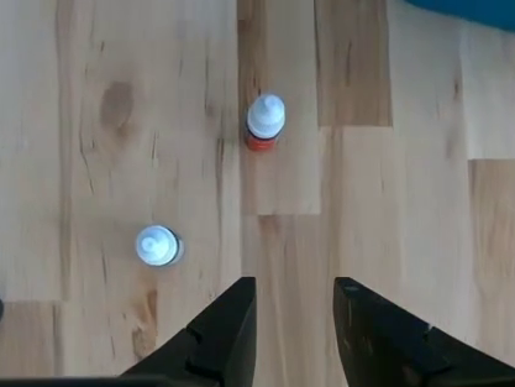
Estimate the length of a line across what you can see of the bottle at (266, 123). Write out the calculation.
Real span ≈ 1.7 cm
Edge pixels: (247, 123), (284, 123)
Span in pixels = 284 − 247 = 37 px
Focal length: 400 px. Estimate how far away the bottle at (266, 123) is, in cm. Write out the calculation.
Distance = focal length × real span ÷ span in pixels = 400 × 1.7 ÷ 37 = 18.4 cm
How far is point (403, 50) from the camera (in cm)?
23.2
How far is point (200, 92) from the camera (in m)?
0.220
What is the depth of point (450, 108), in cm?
23.2
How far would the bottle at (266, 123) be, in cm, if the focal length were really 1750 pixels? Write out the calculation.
Distance = focal length × real span ÷ span in pixels = 1750 × 1.7 ÷ 37 = 80.4 cm
